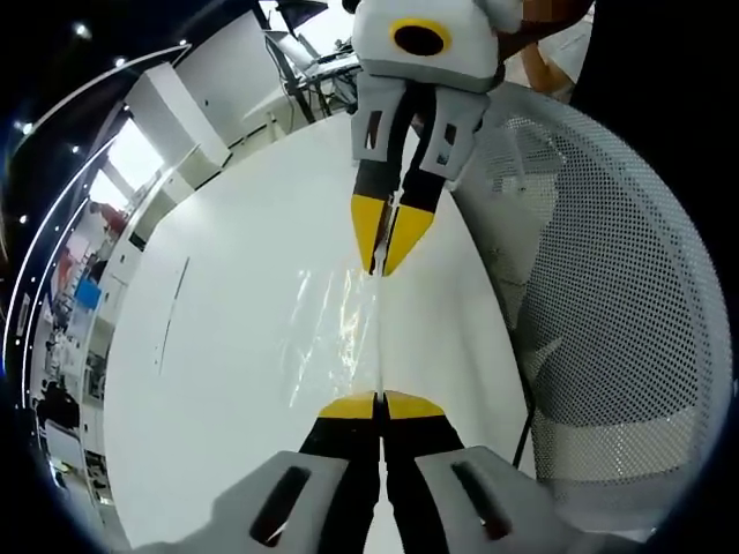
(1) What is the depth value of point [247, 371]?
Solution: Around 26.4 cm.
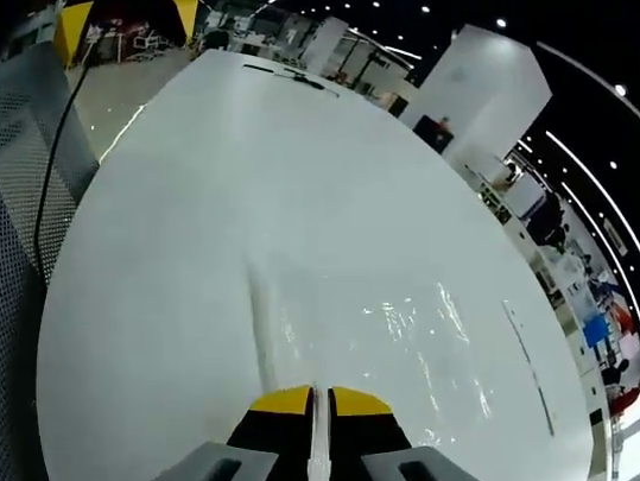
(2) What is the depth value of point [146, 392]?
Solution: Around 9.1 cm.
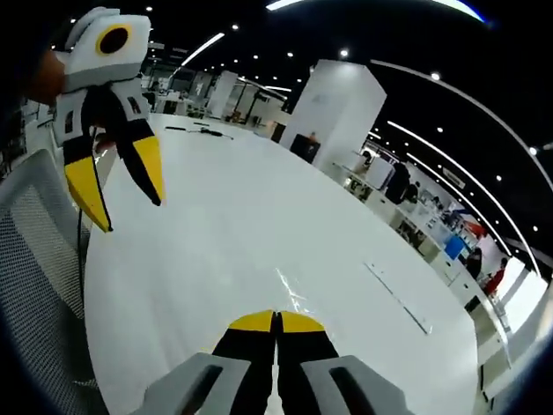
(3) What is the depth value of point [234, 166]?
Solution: Around 65.4 cm.
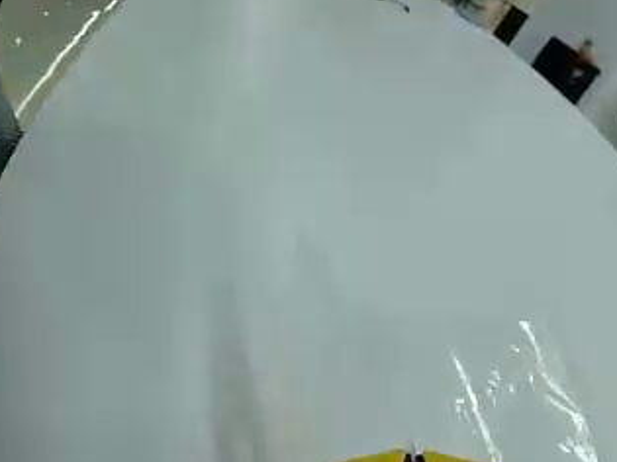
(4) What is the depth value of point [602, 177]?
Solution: Around 65.8 cm.
